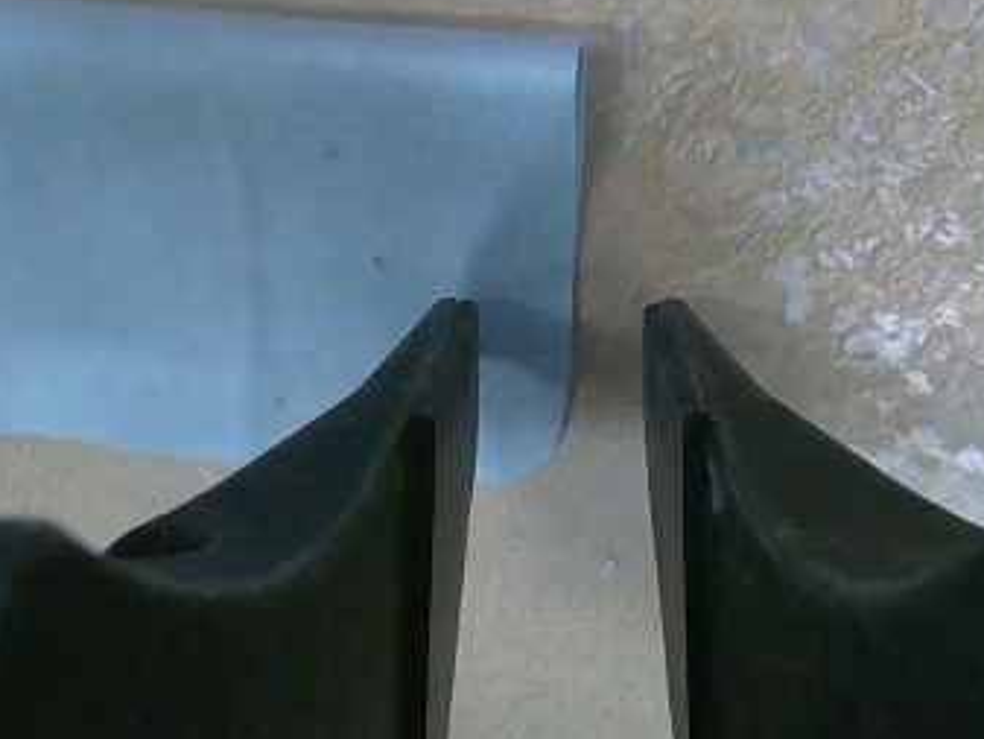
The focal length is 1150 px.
the light blue cloth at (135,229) distance along gripper axis - 1.2 centimeters
lateral correction for the light blue cloth - left
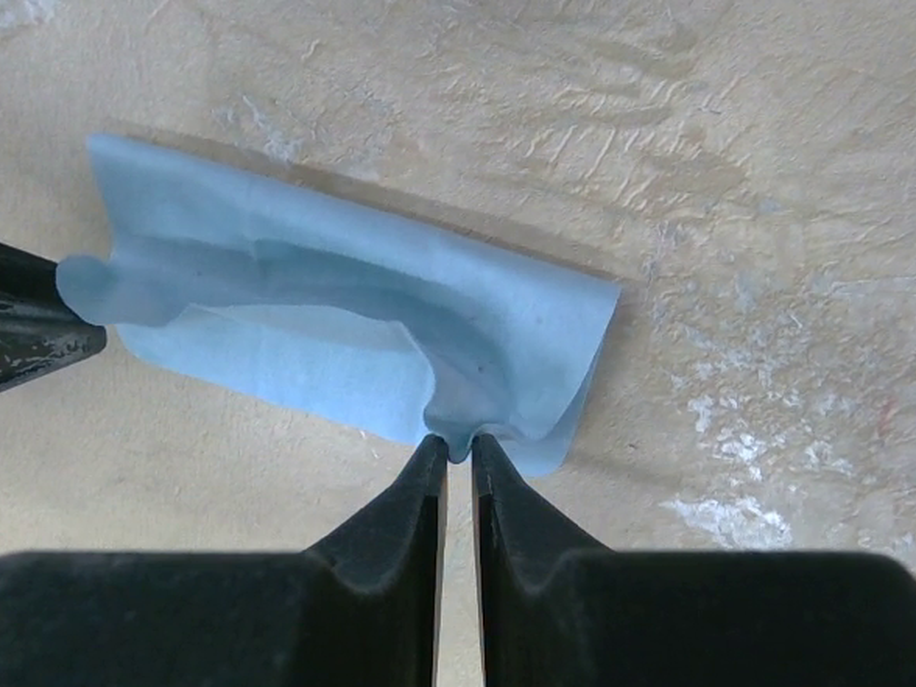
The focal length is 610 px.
the light blue cloth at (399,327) distance along gripper axis - 2.8 centimeters
lateral correction for the light blue cloth - left
